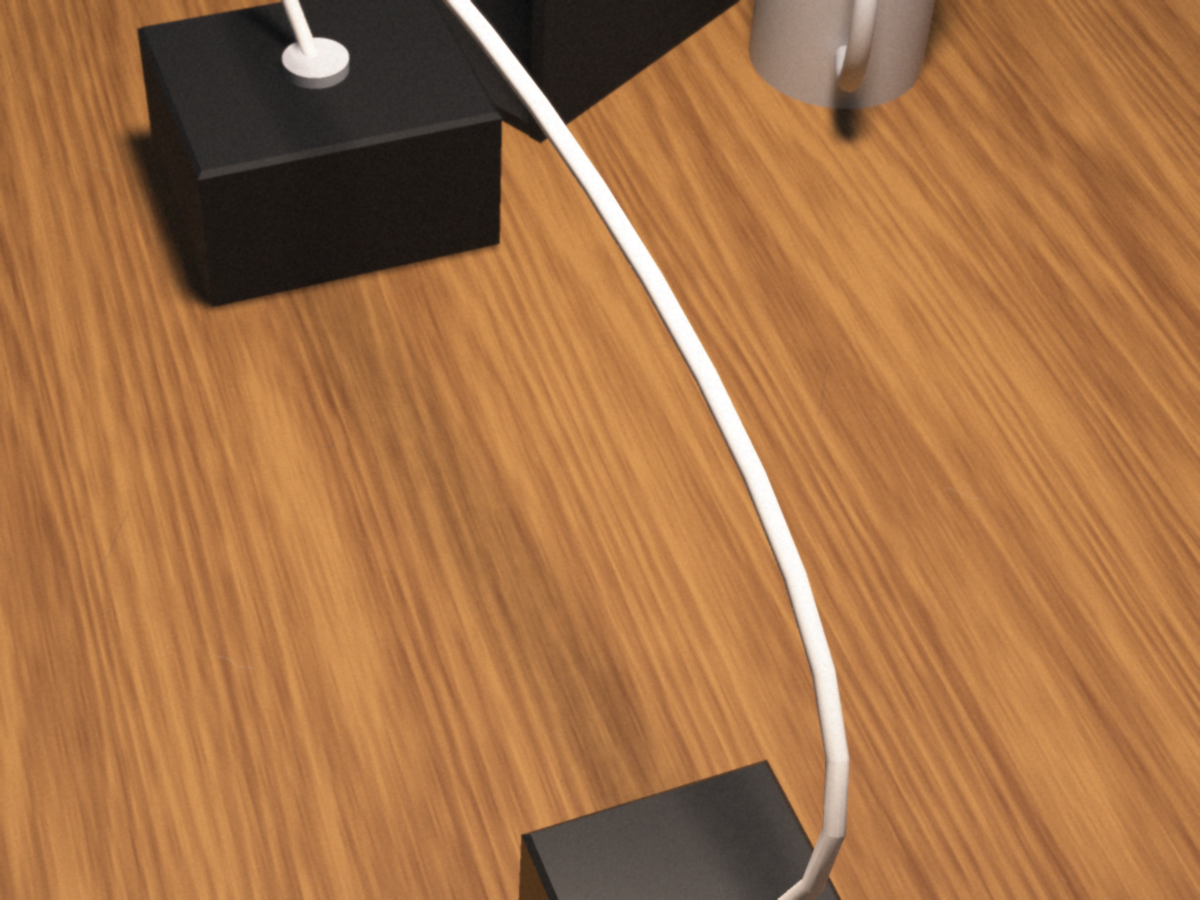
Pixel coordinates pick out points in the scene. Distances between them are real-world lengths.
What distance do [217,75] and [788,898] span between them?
40.3 centimetres

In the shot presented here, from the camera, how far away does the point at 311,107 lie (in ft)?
2.53

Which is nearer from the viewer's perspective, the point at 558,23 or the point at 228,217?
the point at 228,217

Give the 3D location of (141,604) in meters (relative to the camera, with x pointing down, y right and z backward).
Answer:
(0.051, -0.151, -0.691)

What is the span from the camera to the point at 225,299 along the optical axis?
78.7cm

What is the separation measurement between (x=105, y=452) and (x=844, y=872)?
0.30 m

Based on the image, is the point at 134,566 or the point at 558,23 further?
the point at 558,23

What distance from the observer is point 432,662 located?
2.234ft

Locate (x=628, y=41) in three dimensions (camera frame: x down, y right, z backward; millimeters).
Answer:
(-172, 12, -883)

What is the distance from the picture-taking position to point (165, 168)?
822mm

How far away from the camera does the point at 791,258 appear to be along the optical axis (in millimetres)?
825

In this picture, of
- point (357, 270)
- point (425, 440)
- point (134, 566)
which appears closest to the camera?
point (134, 566)

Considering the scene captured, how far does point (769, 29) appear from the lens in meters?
0.89

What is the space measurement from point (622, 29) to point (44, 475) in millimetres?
310

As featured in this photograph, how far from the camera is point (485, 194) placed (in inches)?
31.46

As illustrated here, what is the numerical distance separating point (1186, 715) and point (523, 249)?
0.31 meters

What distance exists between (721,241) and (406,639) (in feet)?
0.76

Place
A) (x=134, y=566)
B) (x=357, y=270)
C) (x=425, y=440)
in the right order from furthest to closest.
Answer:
1. (x=357, y=270)
2. (x=425, y=440)
3. (x=134, y=566)

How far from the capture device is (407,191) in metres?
0.78

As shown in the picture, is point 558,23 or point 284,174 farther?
point 558,23

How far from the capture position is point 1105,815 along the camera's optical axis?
0.65 metres

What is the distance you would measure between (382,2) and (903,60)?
22.3 cm

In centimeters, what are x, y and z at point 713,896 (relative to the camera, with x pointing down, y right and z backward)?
(12.2, 3.1, -57.3)
